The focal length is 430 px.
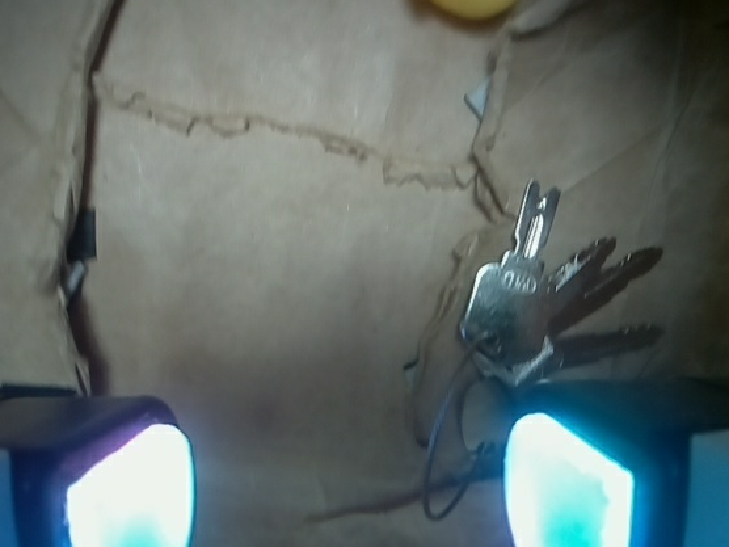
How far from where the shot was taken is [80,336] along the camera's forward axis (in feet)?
0.362

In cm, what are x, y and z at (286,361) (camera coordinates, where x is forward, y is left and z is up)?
(12.2, 2.2, -2.5)

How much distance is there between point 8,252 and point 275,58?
0.286ft

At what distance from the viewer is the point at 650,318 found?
0.126 meters

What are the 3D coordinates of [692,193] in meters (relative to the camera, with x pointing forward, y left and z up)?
(0.118, -0.090, 0.022)

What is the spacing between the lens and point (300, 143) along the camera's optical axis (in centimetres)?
11.4

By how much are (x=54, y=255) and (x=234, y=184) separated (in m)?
0.051

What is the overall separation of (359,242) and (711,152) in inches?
3.85

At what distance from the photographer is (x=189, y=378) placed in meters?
0.118

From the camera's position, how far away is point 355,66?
11.2cm

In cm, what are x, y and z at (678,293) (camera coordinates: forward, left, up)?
(12.3, -8.9, -0.6)

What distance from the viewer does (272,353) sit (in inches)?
4.77

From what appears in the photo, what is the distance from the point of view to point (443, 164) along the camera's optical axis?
0.119 m

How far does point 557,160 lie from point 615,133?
0.057 ft

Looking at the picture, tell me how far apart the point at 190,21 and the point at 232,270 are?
65 mm

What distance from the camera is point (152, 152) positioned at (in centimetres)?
10.8

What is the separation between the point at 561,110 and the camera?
0.385ft

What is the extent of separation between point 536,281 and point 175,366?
104mm
